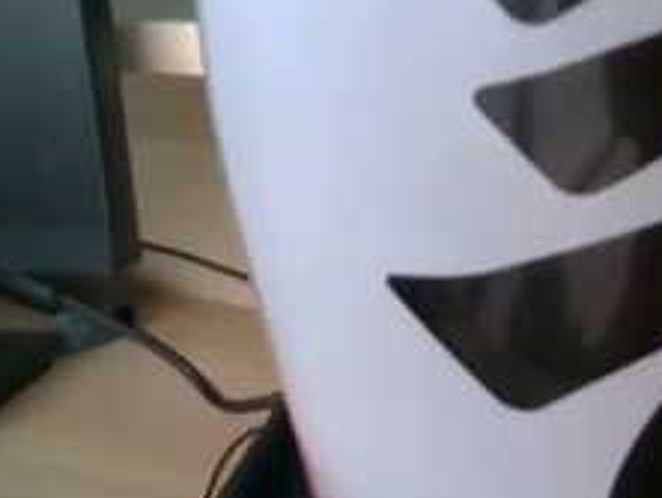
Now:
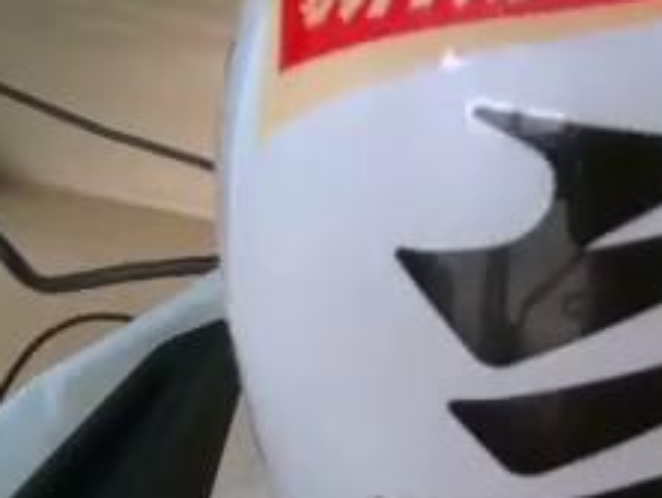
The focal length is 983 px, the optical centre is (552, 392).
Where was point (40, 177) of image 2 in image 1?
[196, 292]
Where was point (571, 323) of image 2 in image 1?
moved
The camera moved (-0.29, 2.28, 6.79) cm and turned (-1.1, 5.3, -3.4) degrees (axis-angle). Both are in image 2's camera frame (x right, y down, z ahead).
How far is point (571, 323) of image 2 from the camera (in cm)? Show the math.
Match in image 1: it moved, so can't triangulate
Depth ~ 6.3 cm
